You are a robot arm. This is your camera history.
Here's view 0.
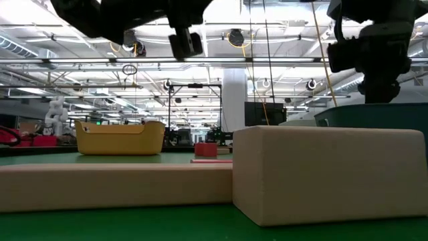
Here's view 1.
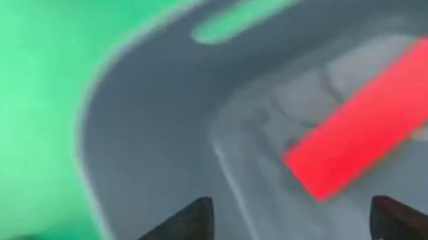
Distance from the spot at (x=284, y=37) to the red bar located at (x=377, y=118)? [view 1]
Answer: The distance is about 46 mm.
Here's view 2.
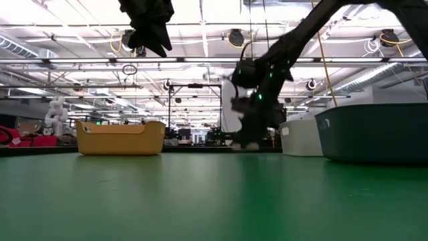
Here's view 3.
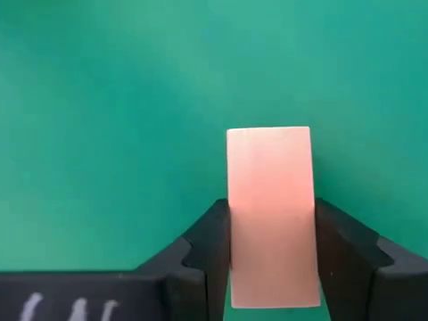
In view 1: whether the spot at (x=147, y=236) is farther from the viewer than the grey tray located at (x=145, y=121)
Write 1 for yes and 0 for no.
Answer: 0
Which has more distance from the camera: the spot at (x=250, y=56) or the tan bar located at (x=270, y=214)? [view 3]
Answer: That would be the spot at (x=250, y=56).
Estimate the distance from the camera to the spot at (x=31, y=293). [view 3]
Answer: I'd estimate 38 mm.
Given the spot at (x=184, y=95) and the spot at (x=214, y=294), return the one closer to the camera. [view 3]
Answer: Looks like the spot at (x=214, y=294).
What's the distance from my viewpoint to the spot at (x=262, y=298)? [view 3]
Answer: Maybe 95 mm.
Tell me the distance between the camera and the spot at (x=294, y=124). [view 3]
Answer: 122 mm.
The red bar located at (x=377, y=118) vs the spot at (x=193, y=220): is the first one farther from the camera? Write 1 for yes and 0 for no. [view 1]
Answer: 1
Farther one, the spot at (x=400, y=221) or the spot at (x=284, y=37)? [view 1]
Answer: The spot at (x=284, y=37) is the farther one.
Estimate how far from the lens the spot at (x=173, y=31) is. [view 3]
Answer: The depth is 137 mm.
